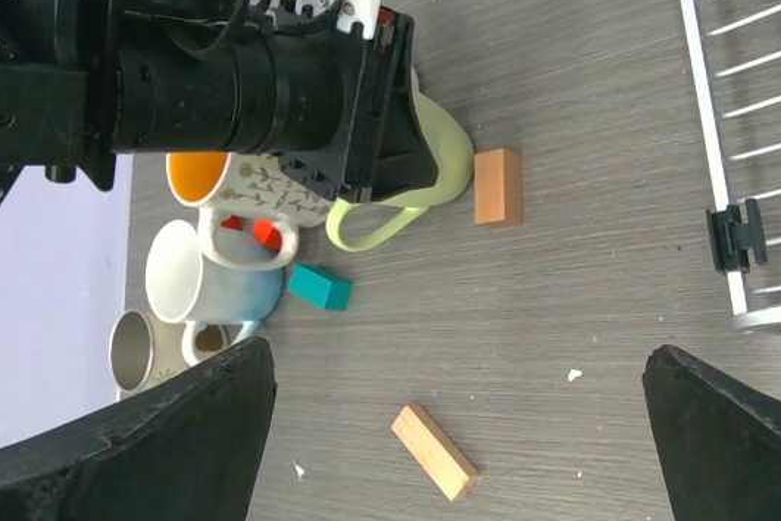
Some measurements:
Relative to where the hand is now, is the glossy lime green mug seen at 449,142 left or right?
left
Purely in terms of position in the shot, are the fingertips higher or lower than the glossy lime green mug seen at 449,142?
lower
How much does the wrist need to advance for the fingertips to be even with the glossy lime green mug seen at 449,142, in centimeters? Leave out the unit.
26.3
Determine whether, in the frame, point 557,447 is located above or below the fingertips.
below
